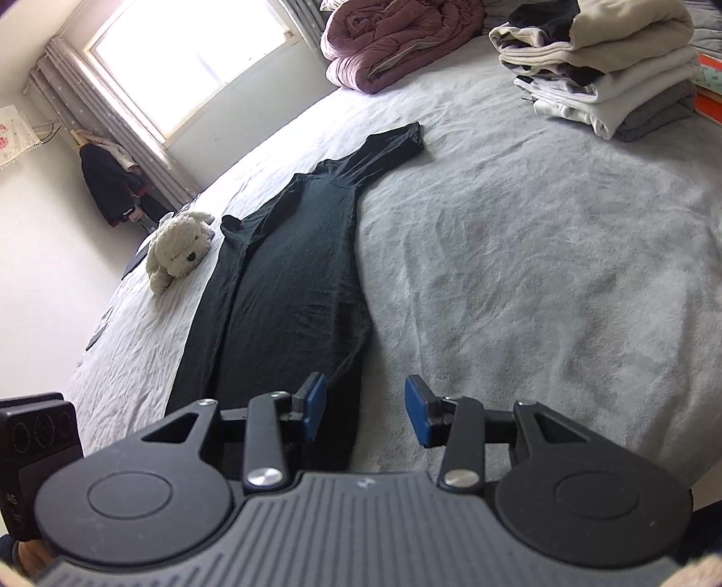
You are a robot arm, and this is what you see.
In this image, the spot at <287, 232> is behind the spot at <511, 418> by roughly 36.8 cm.
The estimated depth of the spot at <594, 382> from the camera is 13.0 cm.
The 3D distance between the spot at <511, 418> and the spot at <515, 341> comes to 9.8 cm.
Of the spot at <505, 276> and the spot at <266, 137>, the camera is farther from the spot at <266, 137>.
